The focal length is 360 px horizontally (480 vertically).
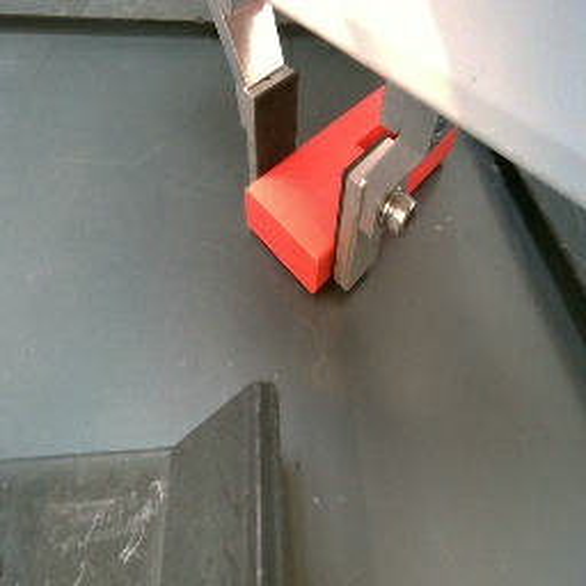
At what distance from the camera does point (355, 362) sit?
0.418ft

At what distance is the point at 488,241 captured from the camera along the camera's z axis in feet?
0.516

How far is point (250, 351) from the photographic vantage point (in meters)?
0.128

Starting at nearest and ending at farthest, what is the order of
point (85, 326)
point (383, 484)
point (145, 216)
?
point (383, 484)
point (85, 326)
point (145, 216)

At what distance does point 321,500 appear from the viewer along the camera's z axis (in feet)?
0.346

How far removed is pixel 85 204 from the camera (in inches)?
6.22

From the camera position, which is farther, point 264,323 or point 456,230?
point 456,230

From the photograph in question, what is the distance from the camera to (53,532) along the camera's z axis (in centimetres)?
9.2

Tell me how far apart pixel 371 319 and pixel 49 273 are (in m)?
0.127

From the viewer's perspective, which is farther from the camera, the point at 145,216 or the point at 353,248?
the point at 145,216

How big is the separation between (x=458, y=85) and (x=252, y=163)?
0.300ft

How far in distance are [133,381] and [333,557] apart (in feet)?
0.248

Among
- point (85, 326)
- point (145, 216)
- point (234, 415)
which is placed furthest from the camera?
point (145, 216)

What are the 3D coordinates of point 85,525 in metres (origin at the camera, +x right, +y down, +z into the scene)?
(-0.053, 0.046, 0.094)

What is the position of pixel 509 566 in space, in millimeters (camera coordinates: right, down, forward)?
(62, 57, 99)

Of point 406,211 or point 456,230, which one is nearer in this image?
point 406,211

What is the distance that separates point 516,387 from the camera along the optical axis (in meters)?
0.125

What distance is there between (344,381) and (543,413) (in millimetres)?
68

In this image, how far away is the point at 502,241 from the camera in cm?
15.8

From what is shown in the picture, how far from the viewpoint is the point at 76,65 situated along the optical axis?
212 millimetres

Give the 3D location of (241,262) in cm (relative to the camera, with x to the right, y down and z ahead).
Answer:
(-1.8, -1.0, 14.7)

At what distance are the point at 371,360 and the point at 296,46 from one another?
0.174 metres

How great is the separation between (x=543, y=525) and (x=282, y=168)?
127 millimetres
